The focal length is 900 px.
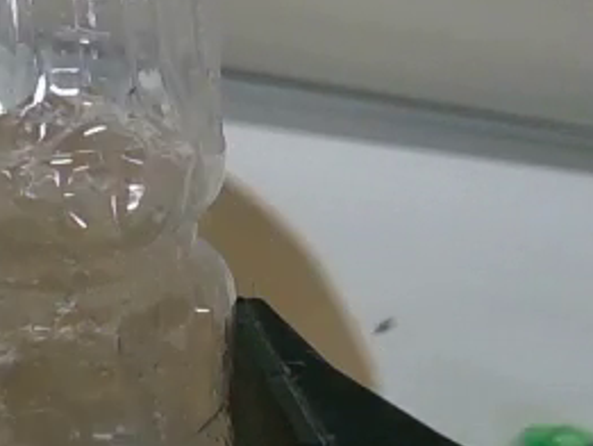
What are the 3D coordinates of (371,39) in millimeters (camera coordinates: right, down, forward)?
(50, -127, 636)

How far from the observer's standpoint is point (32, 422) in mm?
135

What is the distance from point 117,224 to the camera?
0.460 feet

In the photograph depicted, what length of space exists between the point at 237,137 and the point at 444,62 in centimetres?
15.7

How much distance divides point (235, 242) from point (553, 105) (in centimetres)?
44.6

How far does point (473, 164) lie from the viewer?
0.690 meters

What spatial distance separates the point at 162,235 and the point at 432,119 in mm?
570

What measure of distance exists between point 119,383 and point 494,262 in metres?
0.536

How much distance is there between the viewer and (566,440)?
54.4 centimetres

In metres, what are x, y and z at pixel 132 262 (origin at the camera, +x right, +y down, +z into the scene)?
(-0.026, 0.006, 0.142)

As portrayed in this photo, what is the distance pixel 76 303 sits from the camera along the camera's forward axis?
5.46 inches

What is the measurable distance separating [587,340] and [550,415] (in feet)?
0.221

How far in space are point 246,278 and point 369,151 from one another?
345 millimetres

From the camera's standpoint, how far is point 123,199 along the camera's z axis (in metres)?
0.141

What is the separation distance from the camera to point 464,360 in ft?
1.979

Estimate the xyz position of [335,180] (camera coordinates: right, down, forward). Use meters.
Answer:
(0.025, -0.030, 0.641)

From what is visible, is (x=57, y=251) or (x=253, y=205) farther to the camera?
(x=253, y=205)

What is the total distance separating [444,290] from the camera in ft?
2.051

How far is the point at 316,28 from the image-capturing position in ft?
2.046
